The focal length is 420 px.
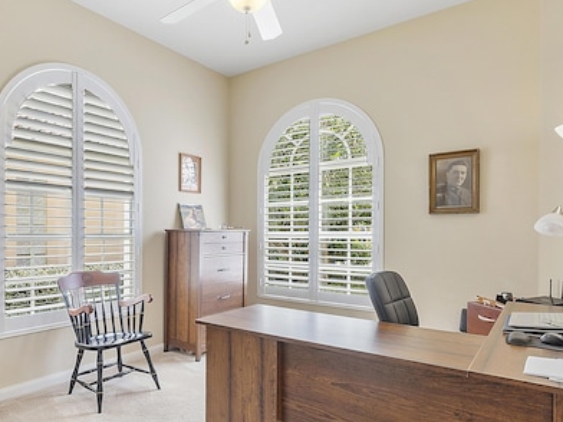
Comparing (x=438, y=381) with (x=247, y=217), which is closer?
(x=438, y=381)

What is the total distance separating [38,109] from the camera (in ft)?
9.60

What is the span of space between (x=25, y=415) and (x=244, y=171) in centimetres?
327

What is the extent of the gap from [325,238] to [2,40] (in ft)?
10.6

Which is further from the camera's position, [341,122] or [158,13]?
[341,122]

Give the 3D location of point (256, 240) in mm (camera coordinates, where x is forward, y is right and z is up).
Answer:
(4774, -306, -340)

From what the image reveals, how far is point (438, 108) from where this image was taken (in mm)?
3870

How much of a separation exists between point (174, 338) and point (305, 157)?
226 cm

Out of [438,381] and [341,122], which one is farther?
[341,122]

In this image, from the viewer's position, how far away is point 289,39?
13.6 feet

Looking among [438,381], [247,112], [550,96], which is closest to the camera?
[438,381]

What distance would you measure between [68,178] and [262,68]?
260 centimetres

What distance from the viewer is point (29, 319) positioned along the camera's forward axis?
2804 mm

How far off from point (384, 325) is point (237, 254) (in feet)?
7.85

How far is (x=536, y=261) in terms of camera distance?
11.4 ft

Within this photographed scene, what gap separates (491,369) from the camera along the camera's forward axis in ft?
4.60

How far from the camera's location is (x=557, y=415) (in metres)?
1.32

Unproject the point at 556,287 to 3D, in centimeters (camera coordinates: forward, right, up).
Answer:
(332, 191, -56)

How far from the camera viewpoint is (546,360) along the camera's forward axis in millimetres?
1475

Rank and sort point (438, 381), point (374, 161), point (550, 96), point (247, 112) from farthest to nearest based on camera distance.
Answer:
point (247, 112)
point (374, 161)
point (550, 96)
point (438, 381)

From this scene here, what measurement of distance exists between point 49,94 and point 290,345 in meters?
2.61

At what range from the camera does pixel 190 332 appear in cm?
380

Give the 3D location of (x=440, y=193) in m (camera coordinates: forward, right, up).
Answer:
(3.82, 1.29, 0.14)
